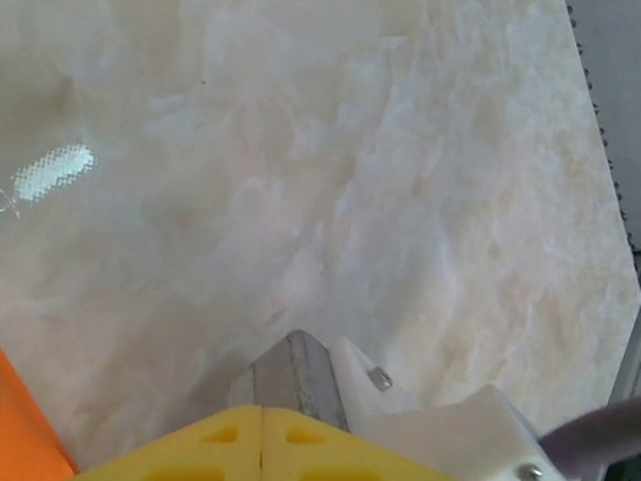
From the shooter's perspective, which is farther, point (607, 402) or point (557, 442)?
point (607, 402)

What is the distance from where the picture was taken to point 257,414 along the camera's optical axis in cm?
8.6

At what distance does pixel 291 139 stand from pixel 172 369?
0.092 meters

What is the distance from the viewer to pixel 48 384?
0.136m

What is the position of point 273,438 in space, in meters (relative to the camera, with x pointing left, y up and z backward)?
(0.007, -0.027, -0.078)

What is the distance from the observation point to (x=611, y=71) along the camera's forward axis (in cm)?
51.5

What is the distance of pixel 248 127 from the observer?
18.9cm

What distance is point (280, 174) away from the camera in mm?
200

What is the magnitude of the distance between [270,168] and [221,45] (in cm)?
4.4

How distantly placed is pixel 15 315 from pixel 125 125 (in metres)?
0.059

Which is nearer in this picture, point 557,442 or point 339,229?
point 557,442

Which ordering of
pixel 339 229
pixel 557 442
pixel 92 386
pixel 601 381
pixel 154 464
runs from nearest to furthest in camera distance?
pixel 154 464 < pixel 557 442 < pixel 92 386 < pixel 339 229 < pixel 601 381

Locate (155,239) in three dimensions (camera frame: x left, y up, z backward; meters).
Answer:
(0.048, 0.000, -0.161)

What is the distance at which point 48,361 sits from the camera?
0.136 meters

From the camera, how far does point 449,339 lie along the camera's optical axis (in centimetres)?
28.1

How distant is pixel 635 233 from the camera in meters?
0.593

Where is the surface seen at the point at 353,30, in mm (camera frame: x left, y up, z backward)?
(-13, 87, -234)

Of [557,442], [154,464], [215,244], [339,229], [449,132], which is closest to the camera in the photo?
[154,464]

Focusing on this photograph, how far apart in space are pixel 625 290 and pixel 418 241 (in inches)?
12.32

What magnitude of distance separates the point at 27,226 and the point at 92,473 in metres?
0.087

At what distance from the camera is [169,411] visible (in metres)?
0.163

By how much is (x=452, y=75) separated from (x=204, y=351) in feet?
0.650

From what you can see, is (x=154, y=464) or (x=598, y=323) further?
(x=598, y=323)
